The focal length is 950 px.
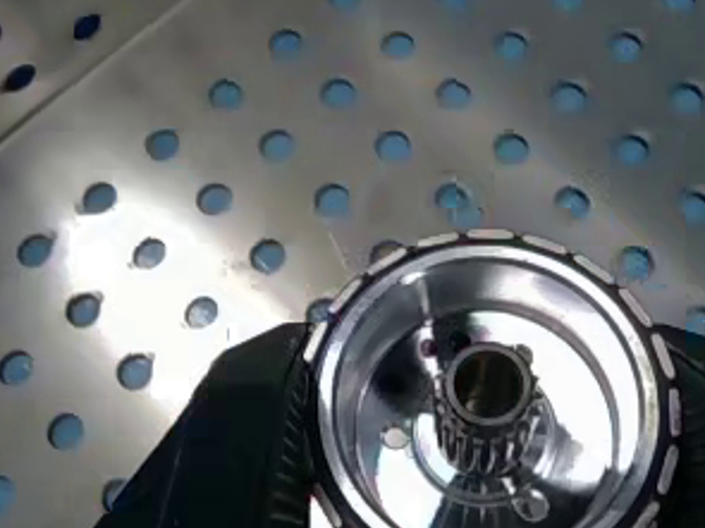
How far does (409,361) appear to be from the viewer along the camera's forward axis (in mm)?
93

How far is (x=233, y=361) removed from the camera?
9.1 centimetres

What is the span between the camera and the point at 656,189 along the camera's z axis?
0.195 meters

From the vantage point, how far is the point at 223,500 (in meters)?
0.070

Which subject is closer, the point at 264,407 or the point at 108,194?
the point at 264,407

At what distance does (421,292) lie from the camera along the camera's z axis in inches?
3.65

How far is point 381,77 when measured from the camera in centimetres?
20.4

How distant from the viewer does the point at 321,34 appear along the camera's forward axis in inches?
8.13

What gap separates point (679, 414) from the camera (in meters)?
0.086

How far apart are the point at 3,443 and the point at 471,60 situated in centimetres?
12.4

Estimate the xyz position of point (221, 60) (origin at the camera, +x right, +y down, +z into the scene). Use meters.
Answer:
(-0.029, -0.044, 0.205)

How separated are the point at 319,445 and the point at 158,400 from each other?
10.1cm

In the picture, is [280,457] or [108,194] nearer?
[280,457]

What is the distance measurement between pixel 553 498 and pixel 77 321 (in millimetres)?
128

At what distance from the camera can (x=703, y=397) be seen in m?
0.083

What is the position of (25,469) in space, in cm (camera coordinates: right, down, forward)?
(-6.2, 3.9, 18.1)

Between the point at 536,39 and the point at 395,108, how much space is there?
35mm

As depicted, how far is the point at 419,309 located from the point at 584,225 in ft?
0.360

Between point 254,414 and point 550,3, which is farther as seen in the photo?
point 550,3

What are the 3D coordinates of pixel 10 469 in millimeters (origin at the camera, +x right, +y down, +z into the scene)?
(-65, 39, 181)

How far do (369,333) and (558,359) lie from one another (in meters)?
0.018
